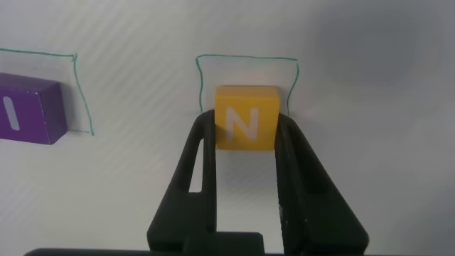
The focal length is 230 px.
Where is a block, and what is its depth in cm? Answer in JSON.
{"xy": [32, 109], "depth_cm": 10.6}
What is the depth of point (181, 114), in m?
0.125
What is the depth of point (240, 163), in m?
0.142
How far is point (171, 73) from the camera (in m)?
0.114
